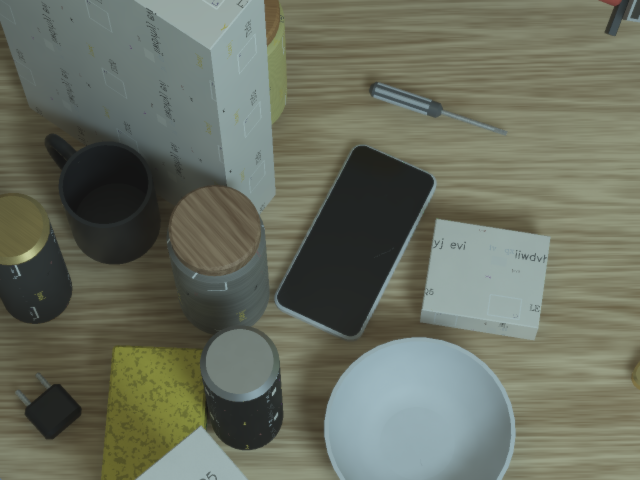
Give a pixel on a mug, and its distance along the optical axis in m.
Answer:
(107,198), 1.434 m

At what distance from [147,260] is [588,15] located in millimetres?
400

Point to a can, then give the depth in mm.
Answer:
(31, 262), 1288 mm

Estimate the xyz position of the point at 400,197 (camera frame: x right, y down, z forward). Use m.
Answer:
(0.061, -0.032, 1.430)

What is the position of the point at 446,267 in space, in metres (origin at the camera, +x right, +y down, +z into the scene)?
(0.093, 0.020, 1.387)

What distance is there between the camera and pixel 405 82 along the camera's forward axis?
1474mm

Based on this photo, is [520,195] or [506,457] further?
[520,195]

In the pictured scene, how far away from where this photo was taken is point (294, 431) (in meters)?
1.372

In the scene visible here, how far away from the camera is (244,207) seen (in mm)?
1285

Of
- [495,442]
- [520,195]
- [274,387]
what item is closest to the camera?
[274,387]

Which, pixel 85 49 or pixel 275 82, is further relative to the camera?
pixel 275 82

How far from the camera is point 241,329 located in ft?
4.133

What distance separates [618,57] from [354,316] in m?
0.301

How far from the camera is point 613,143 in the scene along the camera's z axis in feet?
4.773

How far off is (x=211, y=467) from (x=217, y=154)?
0.756ft

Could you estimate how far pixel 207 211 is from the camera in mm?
1284

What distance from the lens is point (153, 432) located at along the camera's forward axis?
4.402 feet

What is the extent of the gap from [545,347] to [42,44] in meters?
0.427

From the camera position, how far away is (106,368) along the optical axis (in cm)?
139.0
